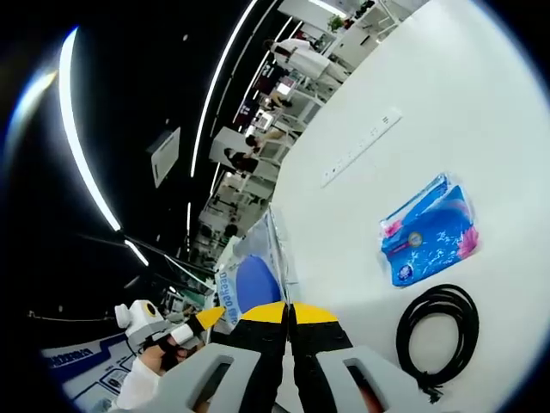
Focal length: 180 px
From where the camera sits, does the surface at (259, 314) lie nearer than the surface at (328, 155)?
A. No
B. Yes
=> B.
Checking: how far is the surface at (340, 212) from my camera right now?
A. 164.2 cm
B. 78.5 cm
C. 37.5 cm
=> C.
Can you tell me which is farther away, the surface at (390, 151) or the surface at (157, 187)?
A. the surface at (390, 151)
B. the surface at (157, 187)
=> B.
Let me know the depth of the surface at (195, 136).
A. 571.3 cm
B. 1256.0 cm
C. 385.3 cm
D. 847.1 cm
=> C.
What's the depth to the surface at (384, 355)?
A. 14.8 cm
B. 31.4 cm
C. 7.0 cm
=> A.
